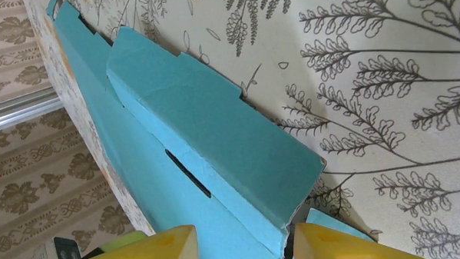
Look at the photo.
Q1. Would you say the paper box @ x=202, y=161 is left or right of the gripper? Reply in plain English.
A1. Left, no doubt.

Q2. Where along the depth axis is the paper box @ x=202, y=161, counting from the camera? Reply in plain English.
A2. Approximately 11.4 centimeters.

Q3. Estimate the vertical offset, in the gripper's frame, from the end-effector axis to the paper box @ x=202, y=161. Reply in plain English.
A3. Should be 1.1 centimeters up.

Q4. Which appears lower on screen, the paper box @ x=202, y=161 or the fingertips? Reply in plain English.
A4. In the picture, the fingertips appear lower than the paper box @ x=202, y=161.

